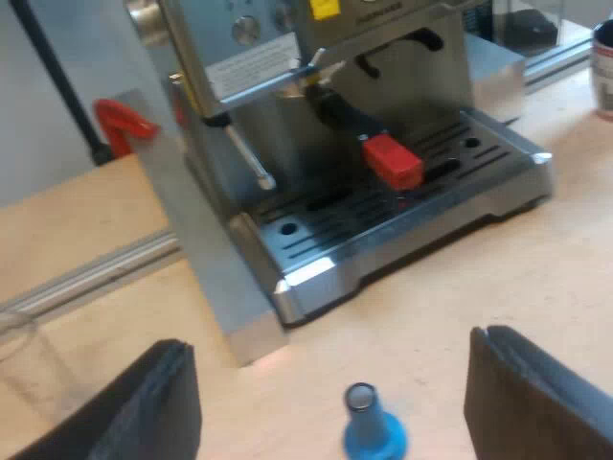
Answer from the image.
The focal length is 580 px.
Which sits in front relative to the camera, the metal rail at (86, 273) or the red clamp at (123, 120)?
metal rail

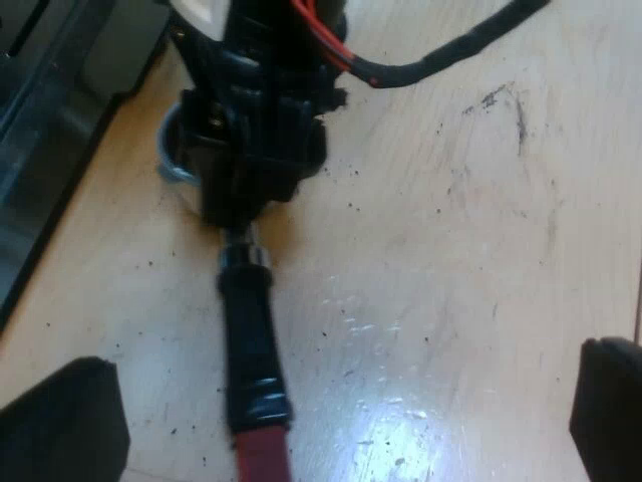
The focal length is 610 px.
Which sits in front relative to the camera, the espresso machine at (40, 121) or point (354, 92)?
espresso machine at (40, 121)

